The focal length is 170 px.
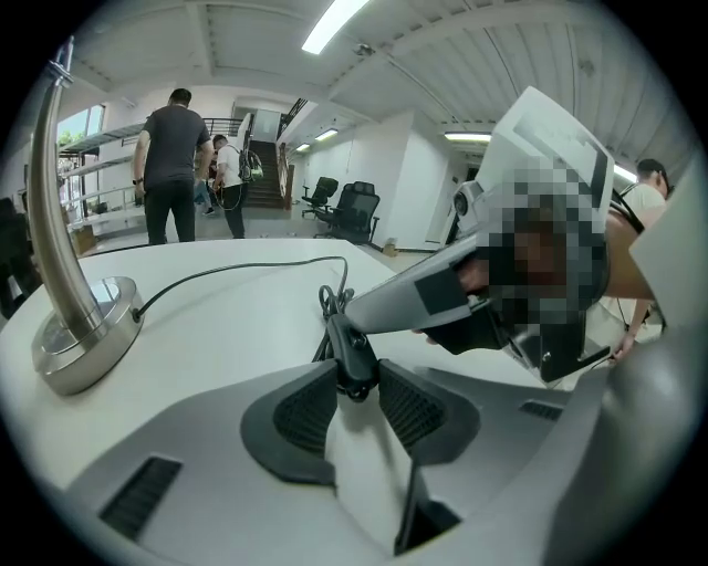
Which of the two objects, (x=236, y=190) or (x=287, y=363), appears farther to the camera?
(x=236, y=190)

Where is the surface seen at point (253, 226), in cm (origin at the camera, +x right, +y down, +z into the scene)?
(-188.8, -102.9, 276.5)

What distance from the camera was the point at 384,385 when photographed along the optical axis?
93 millimetres

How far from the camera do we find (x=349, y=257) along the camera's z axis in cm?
37.1

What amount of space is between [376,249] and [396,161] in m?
1.723

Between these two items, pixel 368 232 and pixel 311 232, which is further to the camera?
pixel 311 232

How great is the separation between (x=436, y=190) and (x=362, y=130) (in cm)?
216.3

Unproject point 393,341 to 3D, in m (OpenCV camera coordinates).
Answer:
(0.042, 0.066, 0.173)

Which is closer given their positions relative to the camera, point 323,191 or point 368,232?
point 368,232

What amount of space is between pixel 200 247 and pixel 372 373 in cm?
39.1

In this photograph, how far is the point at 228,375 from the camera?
0.098m

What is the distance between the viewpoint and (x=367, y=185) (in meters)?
2.174

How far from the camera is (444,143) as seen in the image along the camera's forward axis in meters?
2.684

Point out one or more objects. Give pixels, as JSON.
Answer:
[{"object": "black inline switch", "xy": [352, 353]}]

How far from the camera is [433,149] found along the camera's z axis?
2.641 metres

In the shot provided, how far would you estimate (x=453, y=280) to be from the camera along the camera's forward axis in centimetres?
7.9

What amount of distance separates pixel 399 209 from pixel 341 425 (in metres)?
3.366

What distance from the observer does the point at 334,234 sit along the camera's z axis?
214.4 centimetres
